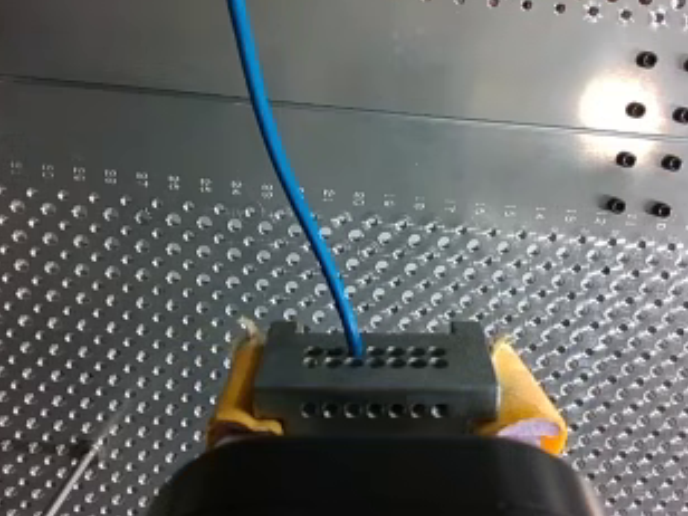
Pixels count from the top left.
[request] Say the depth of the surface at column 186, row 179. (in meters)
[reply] 0.439 meters
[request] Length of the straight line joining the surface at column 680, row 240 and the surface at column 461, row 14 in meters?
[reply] 0.207 meters
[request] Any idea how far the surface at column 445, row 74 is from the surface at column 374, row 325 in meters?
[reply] 0.172 meters
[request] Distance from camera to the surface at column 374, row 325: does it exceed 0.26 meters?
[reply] yep
